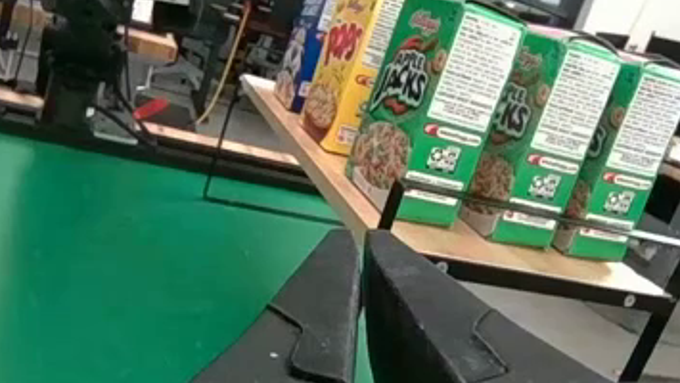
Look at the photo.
**Question:** Give the 3D distance separating the surface at (167, 150) and the surface at (514, 127). Answer in cm. Round it.
**Answer:** 50 cm.

**Question:** Give the 3D distance separating the surface at (48, 117) and the surface at (186, 196). Answer in cm. Round it.
**Answer:** 21 cm.

**Question:** Give the 3D distance separating the surface at (498, 221) and the surface at (31, 175). Answer in cm. Round it.
**Answer:** 44 cm.

**Question:** The surface at (39, 280) is how far from the camera, in cm? Round it.
**Answer:** 42 cm.

**Question:** Let me know the depth of the surface at (167, 150). Answer in cm. Round it.
**Answer:** 77 cm.

